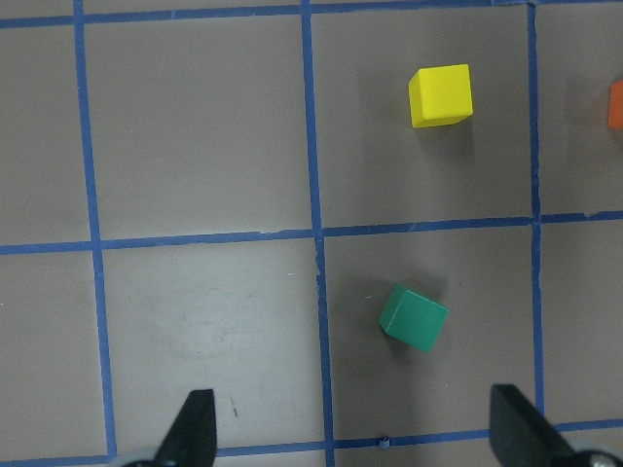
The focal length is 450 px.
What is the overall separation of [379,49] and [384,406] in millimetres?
391

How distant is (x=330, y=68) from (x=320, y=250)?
0.196 meters

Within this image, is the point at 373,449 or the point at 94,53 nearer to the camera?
the point at 94,53

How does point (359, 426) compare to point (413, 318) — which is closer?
point (413, 318)

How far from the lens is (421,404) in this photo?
0.505 meters

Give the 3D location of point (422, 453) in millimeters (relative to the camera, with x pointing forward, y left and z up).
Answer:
(508, -123, -247)

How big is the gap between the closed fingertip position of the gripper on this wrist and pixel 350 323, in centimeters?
34.1

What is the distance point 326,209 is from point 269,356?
6.83 inches

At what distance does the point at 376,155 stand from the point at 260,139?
126mm

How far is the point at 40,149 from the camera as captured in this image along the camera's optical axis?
0.477m

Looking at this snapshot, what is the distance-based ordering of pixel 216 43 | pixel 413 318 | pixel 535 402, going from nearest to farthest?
pixel 413 318 < pixel 216 43 < pixel 535 402

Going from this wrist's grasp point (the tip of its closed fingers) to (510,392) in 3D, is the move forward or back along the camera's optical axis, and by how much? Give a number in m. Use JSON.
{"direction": "back", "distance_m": 0.024}

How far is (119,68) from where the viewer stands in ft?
1.560

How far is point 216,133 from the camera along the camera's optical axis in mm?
482

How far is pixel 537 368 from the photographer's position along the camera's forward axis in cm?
50.7

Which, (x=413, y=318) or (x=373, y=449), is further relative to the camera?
(x=373, y=449)

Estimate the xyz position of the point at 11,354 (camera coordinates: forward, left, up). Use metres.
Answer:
(0.488, 0.329, -0.130)

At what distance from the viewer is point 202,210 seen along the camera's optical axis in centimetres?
48.6

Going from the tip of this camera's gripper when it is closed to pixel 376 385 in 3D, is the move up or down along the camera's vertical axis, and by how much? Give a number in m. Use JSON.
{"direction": "down", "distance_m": 0.110}

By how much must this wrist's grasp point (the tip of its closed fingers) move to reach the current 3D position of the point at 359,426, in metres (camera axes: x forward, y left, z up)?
(0.344, -0.038, -0.156)

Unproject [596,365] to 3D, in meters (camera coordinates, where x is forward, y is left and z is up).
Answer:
(0.510, -0.320, -0.147)

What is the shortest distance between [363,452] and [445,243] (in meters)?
0.251

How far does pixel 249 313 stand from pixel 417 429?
22.9cm

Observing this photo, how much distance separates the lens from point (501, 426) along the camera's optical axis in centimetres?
13.6

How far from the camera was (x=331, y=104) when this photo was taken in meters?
0.485

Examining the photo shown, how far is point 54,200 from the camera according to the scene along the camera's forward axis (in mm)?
481

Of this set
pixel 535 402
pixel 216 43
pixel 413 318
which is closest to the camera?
pixel 413 318
